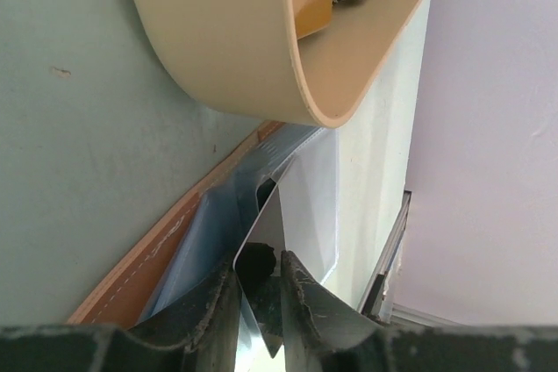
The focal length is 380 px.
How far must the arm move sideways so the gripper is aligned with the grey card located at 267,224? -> 0.3 centimetres to the right
